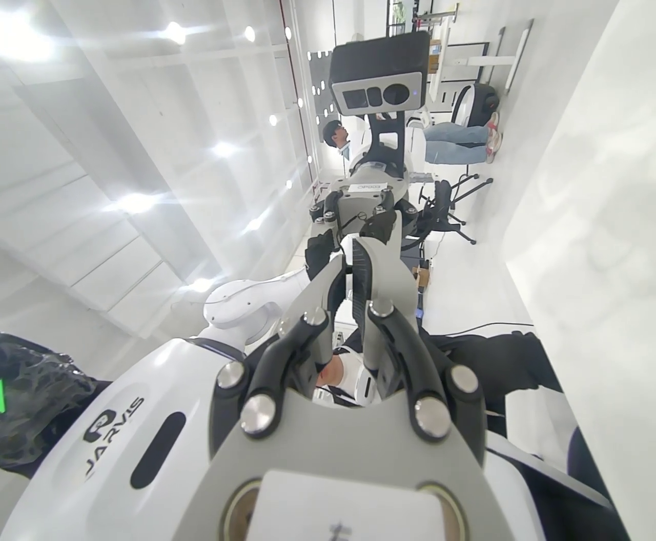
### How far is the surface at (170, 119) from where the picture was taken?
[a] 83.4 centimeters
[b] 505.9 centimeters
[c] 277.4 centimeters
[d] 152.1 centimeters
[c] 277.4 centimeters

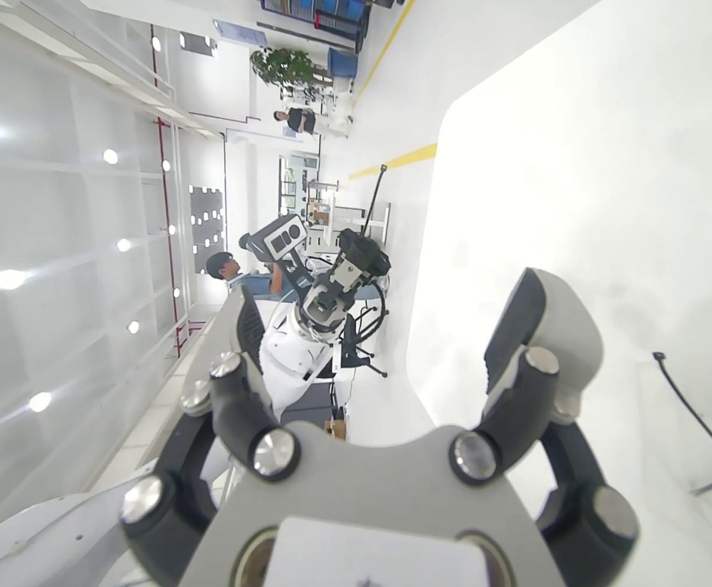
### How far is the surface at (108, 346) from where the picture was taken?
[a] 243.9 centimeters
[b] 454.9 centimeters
[b] 454.9 centimeters

